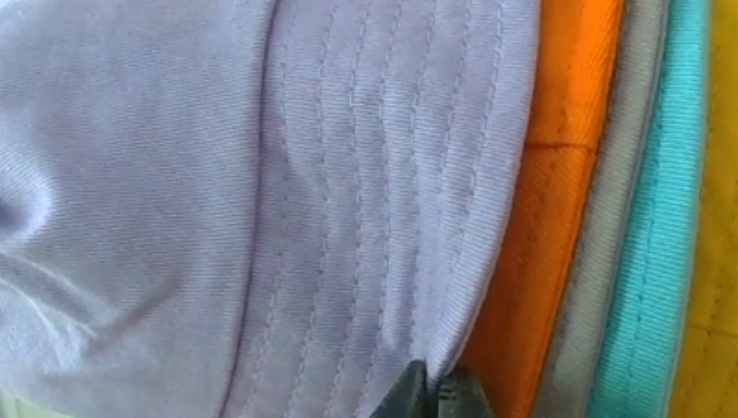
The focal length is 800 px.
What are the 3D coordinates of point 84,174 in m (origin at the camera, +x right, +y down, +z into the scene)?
(-0.054, -0.006, 0.162)

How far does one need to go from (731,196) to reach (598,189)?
0.089ft

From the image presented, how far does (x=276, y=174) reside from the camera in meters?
0.159

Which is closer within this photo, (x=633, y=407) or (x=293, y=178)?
(x=633, y=407)

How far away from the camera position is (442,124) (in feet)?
0.476

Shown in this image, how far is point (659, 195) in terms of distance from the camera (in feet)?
0.432

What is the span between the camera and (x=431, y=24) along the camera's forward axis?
0.492 feet

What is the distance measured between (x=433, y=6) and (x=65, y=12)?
71mm

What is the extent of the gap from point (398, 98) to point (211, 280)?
0.168 ft

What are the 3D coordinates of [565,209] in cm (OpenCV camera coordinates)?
(3.4, 0.0, 13.5)

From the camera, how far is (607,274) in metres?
0.134

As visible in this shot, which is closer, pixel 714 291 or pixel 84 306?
pixel 714 291

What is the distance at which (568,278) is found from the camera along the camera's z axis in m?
0.137

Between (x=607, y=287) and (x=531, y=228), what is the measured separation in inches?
0.67

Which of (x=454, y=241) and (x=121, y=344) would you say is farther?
(x=121, y=344)

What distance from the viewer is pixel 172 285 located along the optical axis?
0.534 feet

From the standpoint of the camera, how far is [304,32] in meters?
0.159

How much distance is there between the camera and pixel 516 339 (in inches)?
5.52

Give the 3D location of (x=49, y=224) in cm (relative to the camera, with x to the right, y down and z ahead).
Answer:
(-6.0, 0.3, 16.1)

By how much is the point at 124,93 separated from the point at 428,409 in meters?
0.088

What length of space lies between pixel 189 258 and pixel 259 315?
1.8 centimetres
